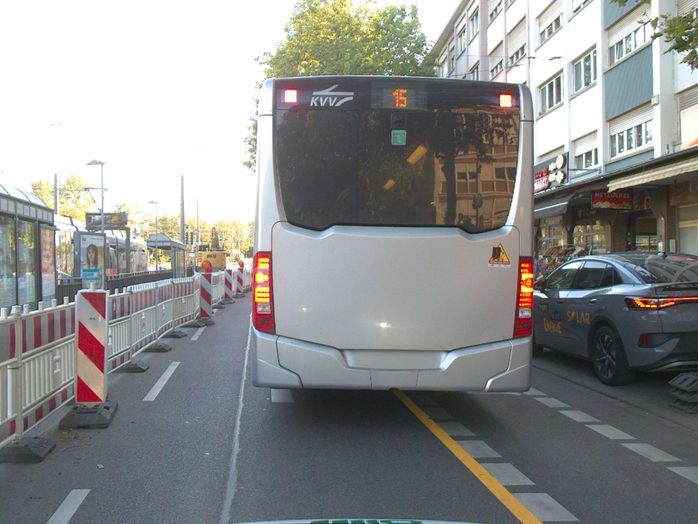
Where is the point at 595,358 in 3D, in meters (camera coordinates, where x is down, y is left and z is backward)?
(1.22, -3.28, -9.45)

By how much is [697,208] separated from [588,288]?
10.8 meters

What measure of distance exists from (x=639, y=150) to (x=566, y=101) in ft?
20.6

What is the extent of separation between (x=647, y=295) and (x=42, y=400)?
665cm

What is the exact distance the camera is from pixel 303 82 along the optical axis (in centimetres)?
605

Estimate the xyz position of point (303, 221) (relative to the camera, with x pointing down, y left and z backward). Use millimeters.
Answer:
(-332, 394, -6098)

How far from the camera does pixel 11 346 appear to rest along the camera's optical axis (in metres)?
5.17

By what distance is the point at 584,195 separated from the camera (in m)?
23.0

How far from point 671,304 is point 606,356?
101cm

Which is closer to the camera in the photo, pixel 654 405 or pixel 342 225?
pixel 342 225

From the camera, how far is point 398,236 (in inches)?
241

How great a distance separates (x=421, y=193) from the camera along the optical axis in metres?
6.11

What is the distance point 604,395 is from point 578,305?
1.68m

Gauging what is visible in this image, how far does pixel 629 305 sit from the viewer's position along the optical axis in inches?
339

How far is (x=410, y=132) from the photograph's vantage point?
6.10 m

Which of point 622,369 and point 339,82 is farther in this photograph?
point 622,369

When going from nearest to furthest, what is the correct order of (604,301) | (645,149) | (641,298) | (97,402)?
(97,402) → (641,298) → (604,301) → (645,149)

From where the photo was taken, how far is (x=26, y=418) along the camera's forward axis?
5.52 m

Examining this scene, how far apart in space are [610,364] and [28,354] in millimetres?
6782

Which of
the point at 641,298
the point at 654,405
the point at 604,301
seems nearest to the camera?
the point at 654,405

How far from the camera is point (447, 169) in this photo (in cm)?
616

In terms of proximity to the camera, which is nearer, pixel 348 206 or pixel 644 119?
pixel 348 206

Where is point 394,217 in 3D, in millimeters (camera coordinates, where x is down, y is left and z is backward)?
(-368, -390, -6083)
